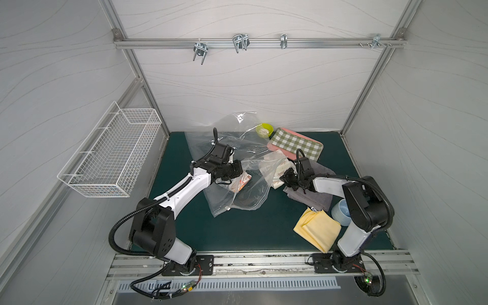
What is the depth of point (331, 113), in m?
1.17
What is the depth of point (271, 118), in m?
1.20
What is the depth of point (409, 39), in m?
0.78
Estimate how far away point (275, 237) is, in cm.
83.2
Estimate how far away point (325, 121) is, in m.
1.22
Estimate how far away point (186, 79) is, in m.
0.98
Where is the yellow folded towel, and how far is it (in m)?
(319, 228), 0.840 m
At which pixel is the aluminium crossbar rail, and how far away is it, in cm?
(120, 43), 78.4 cm
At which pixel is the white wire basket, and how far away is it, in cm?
(109, 163), 69.7 cm
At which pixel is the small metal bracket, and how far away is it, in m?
(283, 41), 0.801 m
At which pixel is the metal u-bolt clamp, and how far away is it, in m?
(200, 48), 0.802 m
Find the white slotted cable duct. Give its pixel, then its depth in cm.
(181, 285), 71.5 cm
